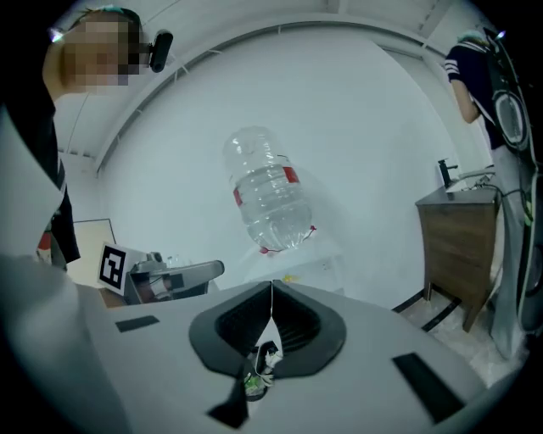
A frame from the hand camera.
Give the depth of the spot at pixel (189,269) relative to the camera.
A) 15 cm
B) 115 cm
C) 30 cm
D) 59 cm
A
